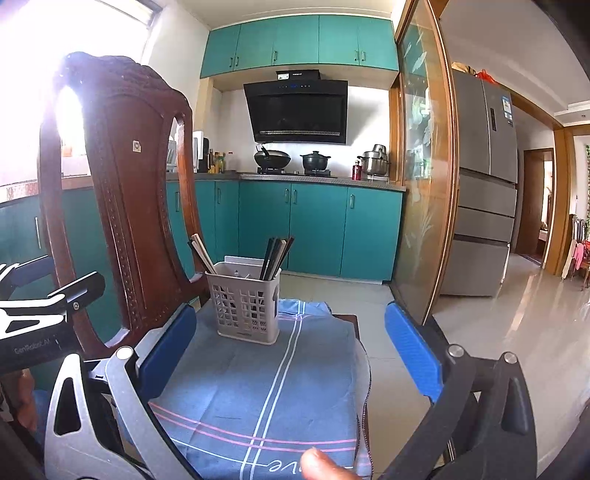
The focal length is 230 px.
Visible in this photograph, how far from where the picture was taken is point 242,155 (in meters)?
2.180

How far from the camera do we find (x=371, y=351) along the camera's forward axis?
99.3cm

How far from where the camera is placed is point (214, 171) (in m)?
1.984

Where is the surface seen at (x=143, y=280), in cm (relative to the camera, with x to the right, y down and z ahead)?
(-26.9, 7.3, 34.4)

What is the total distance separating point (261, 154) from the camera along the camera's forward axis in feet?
5.830

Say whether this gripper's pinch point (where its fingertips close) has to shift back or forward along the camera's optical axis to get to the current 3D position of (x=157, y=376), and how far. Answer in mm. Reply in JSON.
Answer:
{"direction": "back", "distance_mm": 62}

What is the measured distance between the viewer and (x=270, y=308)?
41.7cm

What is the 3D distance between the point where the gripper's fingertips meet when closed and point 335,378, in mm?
304

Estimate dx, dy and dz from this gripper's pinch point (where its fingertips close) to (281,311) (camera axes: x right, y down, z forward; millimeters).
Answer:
(-29, 144, 433)

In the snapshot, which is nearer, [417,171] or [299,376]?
[299,376]

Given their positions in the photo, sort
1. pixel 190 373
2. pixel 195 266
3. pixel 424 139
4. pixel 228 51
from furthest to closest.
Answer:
pixel 228 51, pixel 424 139, pixel 195 266, pixel 190 373

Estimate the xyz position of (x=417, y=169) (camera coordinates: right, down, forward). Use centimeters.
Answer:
(83.6, -47.3, 129.2)

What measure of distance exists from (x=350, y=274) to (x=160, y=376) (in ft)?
5.786

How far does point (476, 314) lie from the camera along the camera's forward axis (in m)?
1.179

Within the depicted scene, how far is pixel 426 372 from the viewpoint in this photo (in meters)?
0.067

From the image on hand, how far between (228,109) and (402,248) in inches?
85.57

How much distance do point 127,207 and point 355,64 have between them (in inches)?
75.88

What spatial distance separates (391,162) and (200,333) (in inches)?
81.59

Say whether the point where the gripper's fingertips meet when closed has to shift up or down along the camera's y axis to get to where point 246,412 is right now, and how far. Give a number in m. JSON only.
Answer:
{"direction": "down", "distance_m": 0.223}

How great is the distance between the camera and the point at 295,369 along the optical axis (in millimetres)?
367

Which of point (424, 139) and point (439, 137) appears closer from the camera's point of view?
point (439, 137)

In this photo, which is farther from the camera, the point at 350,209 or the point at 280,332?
the point at 350,209

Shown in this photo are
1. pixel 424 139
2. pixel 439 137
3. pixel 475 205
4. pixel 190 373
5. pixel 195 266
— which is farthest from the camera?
pixel 475 205

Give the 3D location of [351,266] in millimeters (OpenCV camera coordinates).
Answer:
(468, 205, 1724)

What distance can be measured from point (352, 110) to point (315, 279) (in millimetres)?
1638

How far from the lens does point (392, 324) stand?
10.5 centimetres

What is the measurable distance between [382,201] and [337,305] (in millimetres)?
811
